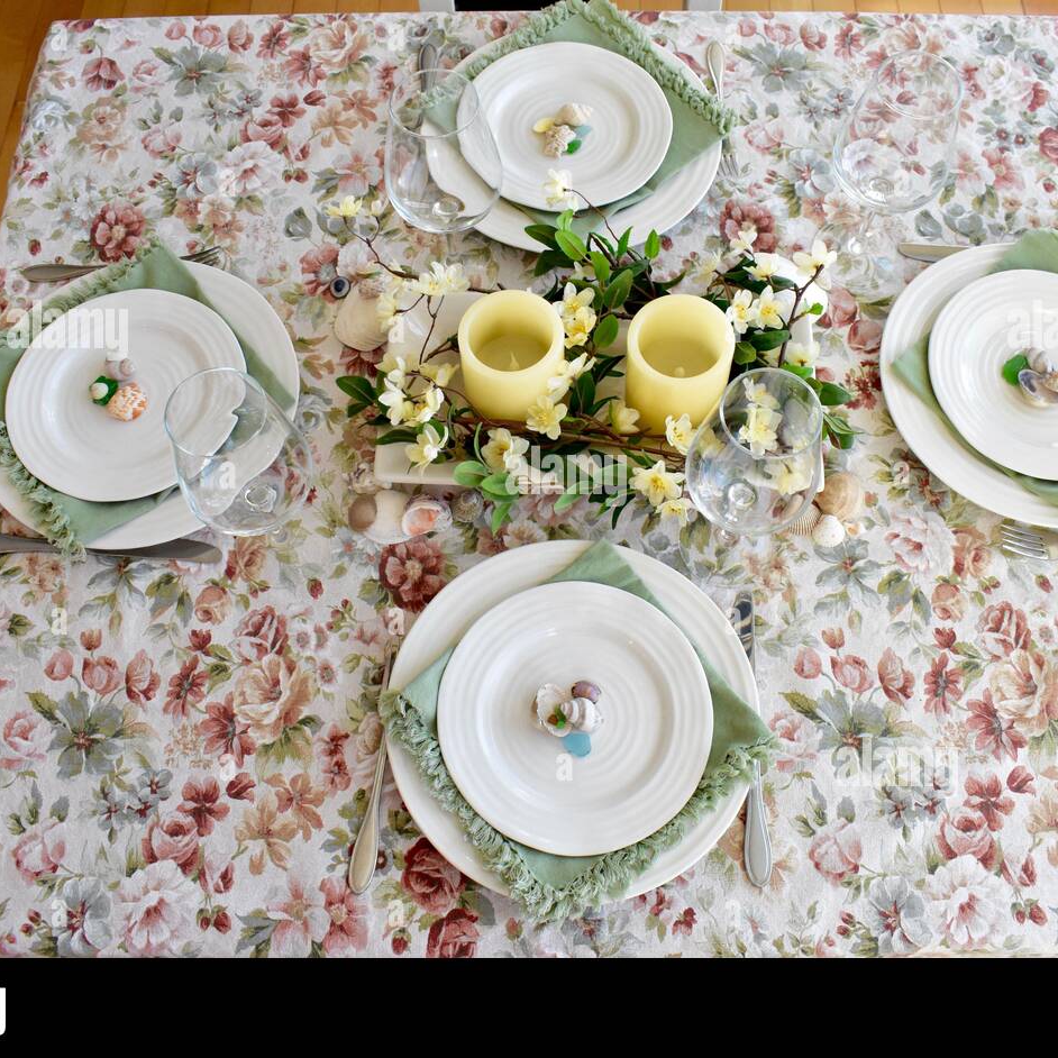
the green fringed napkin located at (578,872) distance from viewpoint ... 939 millimetres
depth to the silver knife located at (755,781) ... 976 millimetres
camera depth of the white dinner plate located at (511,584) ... 1033 millimetres
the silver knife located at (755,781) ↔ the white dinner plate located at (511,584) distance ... 240 millimetres
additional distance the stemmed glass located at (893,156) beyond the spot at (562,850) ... 179 millimetres
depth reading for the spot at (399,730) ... 976 millimetres
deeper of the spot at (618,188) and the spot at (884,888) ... the spot at (618,188)
